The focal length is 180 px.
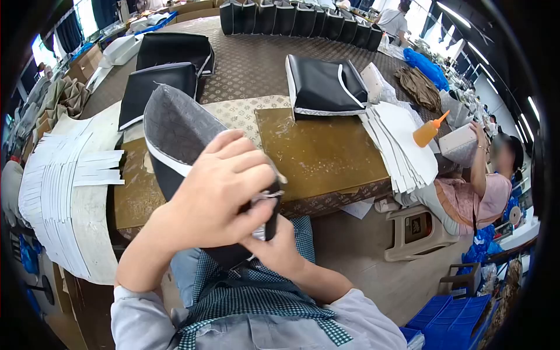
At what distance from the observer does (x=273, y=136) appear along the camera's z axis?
0.518 metres

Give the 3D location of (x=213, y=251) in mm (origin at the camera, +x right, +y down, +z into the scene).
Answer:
(-198, 252, 525)

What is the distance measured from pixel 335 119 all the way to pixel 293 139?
7.90 inches

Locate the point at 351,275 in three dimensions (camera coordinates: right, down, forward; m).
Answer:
(0.596, 0.772, 1.110)

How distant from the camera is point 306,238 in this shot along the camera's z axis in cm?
56.8

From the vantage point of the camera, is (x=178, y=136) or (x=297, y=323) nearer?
(x=297, y=323)

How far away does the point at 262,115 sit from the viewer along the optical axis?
54.9 centimetres

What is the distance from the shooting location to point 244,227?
16.0 cm

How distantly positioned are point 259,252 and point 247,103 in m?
0.505

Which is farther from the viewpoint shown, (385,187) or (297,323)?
(385,187)

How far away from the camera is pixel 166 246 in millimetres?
154

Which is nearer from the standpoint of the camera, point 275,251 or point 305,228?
point 275,251

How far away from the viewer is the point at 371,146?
562mm

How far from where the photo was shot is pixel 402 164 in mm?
504

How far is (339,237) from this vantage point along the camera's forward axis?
116.6 centimetres

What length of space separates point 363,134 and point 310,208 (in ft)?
1.141

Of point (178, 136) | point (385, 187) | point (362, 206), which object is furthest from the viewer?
point (362, 206)

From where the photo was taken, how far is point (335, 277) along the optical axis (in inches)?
11.08

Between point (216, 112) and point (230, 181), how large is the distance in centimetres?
49.6

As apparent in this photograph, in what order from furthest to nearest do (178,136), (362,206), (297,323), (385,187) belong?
(362,206) > (385,187) > (178,136) > (297,323)

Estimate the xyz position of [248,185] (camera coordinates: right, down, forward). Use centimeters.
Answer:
(-2.0, 0.9, 14.3)

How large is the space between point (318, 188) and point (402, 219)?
1097 mm

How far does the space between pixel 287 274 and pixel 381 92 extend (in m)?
0.777
